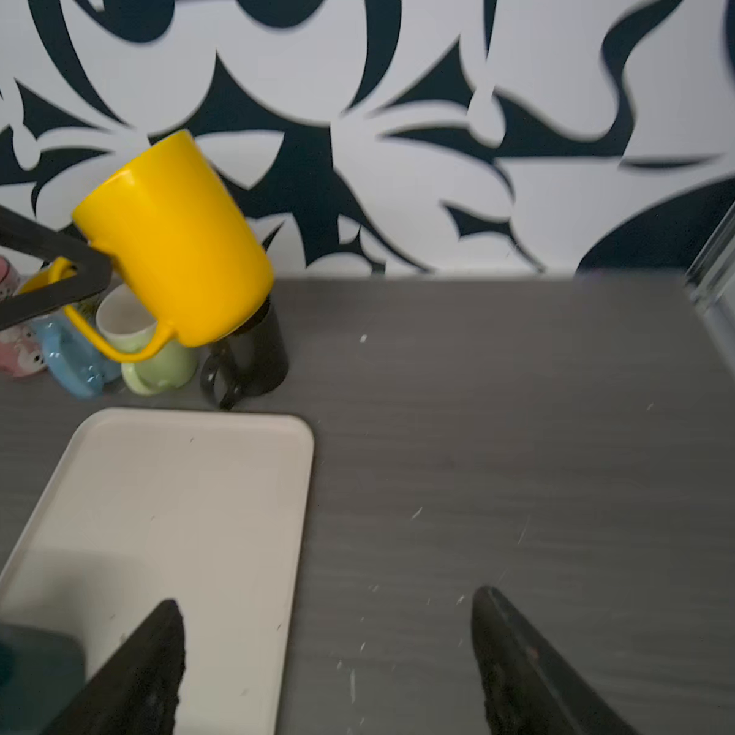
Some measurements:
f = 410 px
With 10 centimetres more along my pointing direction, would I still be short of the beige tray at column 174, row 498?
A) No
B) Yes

B) Yes

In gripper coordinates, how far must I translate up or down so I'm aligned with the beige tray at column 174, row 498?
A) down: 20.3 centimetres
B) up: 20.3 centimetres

A) down: 20.3 centimetres

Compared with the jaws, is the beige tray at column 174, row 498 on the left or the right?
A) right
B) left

B) left

